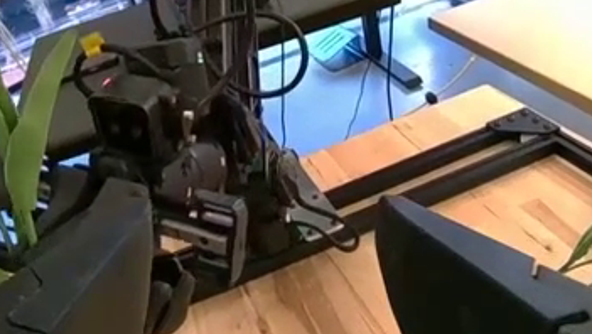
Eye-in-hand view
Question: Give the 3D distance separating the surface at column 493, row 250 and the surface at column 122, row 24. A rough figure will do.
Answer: 127 centimetres.

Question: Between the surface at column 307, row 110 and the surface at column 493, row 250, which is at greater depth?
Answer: The surface at column 307, row 110.

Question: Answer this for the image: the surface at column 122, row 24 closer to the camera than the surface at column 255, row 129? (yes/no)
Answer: No.

